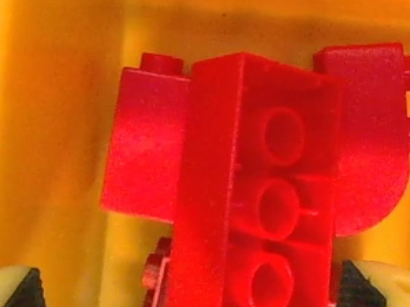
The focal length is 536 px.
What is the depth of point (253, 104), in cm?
11.7
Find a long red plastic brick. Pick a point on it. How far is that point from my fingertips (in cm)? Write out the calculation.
Where the fingertips would meet: pixel (191, 288), depth ≈ 9.3 cm
Long red plastic brick: pixel (256, 209), depth ≈ 11.4 cm
Forward = object depth - fingertip depth = 11.4 - 9.3 = 2.1 cm
Right of the fingertips ≈ 1.4 cm
Down from the fingertips ≈ -0.9 cm
Distance = √(forward² + right² + down²) = √(2.1² + 1.4² + (-0.9)²) = 2.7 cm
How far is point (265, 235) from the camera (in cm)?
11.4
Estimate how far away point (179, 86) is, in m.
0.137
